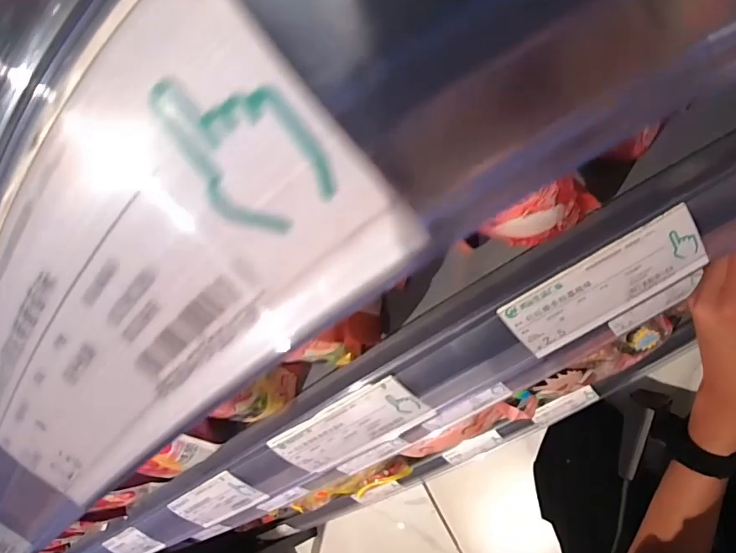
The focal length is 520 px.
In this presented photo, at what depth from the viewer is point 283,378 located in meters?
0.274

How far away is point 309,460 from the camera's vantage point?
0.302 m

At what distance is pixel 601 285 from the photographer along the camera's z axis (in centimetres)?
21.4

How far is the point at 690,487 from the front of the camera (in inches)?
12.37

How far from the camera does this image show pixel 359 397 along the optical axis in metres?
0.266

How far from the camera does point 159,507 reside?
14.36 inches

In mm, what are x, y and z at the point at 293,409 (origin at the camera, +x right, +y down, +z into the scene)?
(-44, 72, 283)

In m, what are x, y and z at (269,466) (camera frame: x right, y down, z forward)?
(-0.069, 0.117, 0.312)

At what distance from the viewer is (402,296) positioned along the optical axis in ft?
0.827

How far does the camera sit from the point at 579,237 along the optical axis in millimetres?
207

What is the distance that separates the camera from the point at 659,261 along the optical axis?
204mm

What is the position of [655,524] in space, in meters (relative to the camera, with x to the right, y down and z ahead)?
(0.223, 0.207, 0.339)
